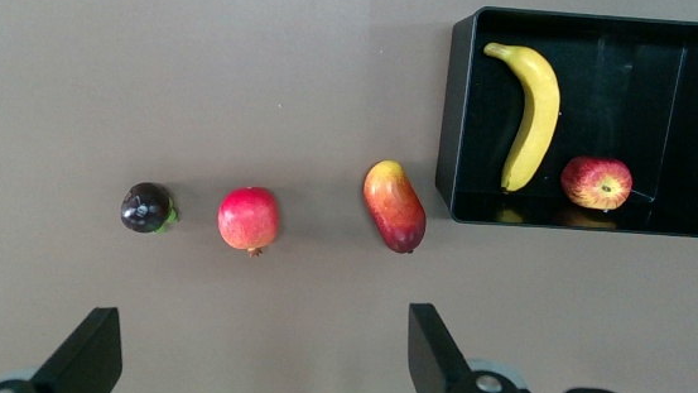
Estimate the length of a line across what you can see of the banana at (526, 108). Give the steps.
Actual size ≈ 16.0 cm
Opposite edges: (518, 46), (535, 174)
Apparent size = √((535 - 518)² + (174 - 46)²) = 129 px
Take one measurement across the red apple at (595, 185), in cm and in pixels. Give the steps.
Actual size ≈ 6.3 cm
Opposite edges: (593, 209), (598, 157)
Apparent size = √((598 - 593)² + (209 - 157)²) = 52 px
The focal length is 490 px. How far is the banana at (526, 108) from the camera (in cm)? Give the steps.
Depth = focal length · actual size / apparent size = 490 · 16.0 / 129 = 60.8 cm
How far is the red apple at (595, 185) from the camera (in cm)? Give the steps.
Depth = focal length · actual size / apparent size = 490 · 6.3 / 52 = 59.4 cm
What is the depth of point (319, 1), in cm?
61.0
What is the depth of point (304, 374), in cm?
70.1
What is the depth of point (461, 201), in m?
0.62
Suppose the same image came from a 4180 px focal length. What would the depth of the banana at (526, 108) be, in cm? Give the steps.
Depth = focal length · actual size / apparent size = 4180 · 16.0 / 129 = 518.4 cm
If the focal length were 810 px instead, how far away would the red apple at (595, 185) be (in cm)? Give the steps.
Depth = focal length · actual size / apparent size = 810 · 6.3 / 52 = 98.1 cm
